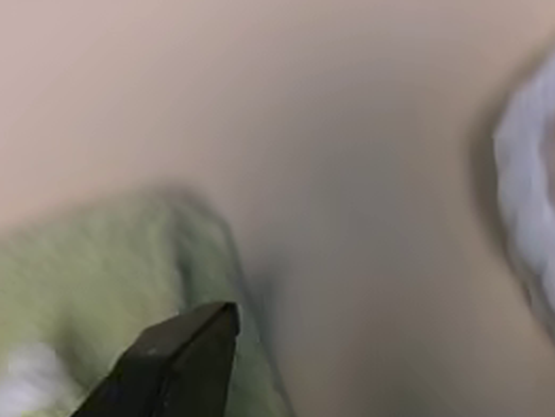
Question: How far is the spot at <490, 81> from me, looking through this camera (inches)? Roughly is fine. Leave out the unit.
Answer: 7

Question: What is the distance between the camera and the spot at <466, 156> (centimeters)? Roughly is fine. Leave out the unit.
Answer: 18

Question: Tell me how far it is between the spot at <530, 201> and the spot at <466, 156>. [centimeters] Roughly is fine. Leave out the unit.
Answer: 2

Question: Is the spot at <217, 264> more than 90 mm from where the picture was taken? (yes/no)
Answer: yes

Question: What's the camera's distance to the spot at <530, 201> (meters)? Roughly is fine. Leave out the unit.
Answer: 0.16

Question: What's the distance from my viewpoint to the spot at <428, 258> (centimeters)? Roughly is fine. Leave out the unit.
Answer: 17

